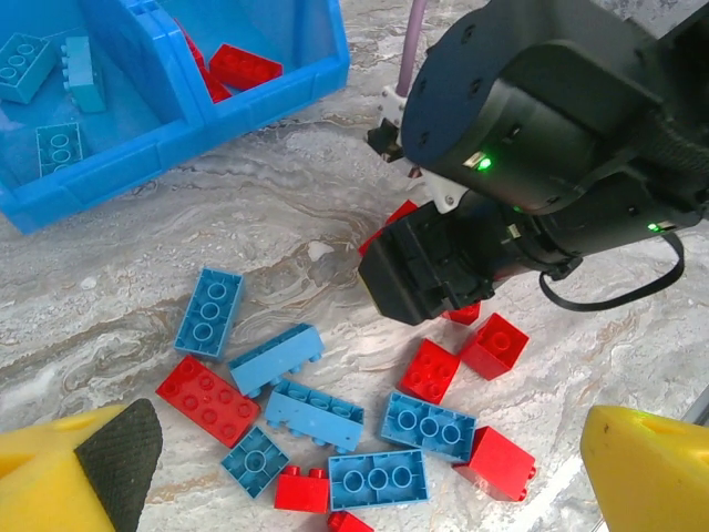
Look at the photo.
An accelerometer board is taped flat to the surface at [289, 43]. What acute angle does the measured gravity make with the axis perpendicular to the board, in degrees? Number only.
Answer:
88
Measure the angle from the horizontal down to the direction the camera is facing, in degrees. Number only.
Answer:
62
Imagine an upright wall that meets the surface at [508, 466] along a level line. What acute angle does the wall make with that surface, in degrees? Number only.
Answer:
90
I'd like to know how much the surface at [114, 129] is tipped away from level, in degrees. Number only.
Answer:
2
